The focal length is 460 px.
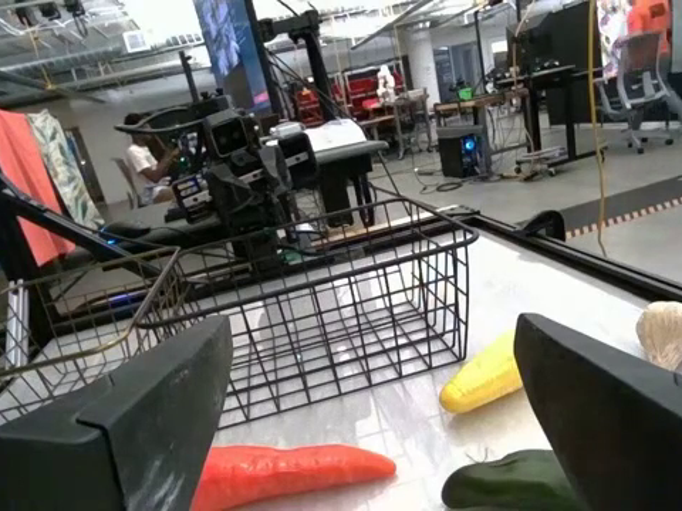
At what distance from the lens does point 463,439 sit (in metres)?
0.354

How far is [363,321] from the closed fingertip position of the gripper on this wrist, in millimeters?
465

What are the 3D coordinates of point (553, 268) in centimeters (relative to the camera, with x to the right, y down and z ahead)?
(27.6, 1.8, 60.7)

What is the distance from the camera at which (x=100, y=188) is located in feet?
15.381

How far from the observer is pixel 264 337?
1.926ft

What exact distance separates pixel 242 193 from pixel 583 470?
0.535m

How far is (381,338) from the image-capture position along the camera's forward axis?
0.521 metres

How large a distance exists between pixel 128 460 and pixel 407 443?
32.9cm

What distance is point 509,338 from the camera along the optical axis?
38.5 centimetres

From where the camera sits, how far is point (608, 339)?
1.425 feet

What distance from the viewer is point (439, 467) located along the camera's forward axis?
0.331m

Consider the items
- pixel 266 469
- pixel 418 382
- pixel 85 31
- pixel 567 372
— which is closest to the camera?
pixel 567 372

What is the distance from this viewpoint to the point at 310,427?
0.401 m

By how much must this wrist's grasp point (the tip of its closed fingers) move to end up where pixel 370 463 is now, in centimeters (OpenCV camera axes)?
(1.2, 12.5, 21.1)

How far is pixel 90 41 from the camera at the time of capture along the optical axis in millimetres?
4317

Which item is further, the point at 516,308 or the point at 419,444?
the point at 516,308

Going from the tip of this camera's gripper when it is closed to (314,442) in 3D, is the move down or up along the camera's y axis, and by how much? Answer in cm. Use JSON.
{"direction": "down", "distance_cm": 13.5}

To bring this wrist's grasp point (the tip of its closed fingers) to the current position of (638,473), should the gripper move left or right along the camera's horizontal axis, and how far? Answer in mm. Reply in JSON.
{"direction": "right", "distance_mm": 37}

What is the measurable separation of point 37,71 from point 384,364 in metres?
5.197

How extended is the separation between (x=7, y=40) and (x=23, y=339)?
4.871 meters

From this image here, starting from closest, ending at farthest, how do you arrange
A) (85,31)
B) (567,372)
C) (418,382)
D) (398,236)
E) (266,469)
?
(567,372), (266,469), (418,382), (398,236), (85,31)

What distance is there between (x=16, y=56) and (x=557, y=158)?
17.284 ft

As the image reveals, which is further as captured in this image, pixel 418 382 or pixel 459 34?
pixel 459 34

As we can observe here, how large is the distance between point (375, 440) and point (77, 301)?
26.62 inches

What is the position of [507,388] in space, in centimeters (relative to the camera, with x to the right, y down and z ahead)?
(13.0, 10.4, 36.3)

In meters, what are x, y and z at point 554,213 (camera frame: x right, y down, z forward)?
(0.331, -0.065, 0.724)

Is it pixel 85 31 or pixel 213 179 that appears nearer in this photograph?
pixel 213 179
